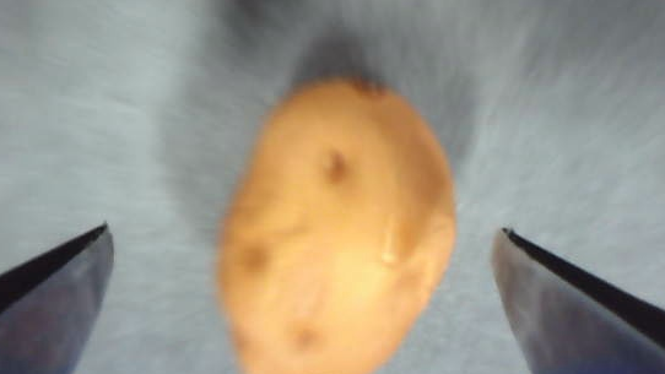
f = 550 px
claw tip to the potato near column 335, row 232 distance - 1.5 cm
